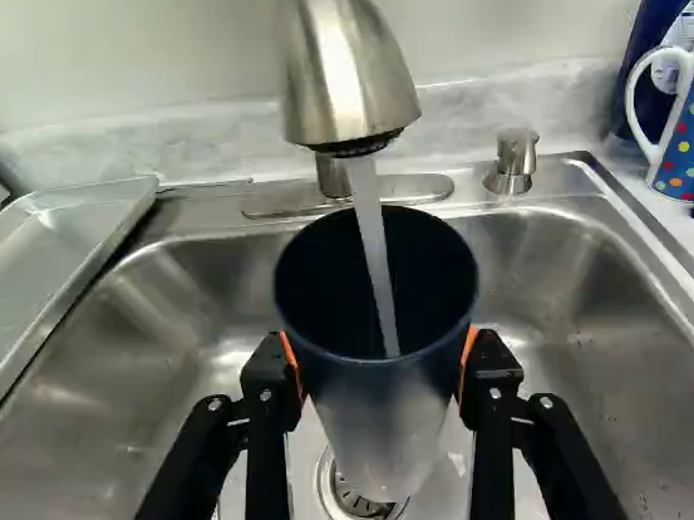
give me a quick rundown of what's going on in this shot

A black two-fingered gripper is holding a tall dark-rimmed cup under a running faucet, with water pouring into it. Below is a metal sink with a drain, and a shallow metal tray sits at the left. A blue mug with colorful dots is at the right edge on the counter.

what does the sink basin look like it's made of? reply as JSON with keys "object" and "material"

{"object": "sink basin", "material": "stainless steel"}

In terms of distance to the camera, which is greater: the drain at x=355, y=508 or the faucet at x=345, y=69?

The drain sits farther back.

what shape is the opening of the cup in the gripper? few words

Round

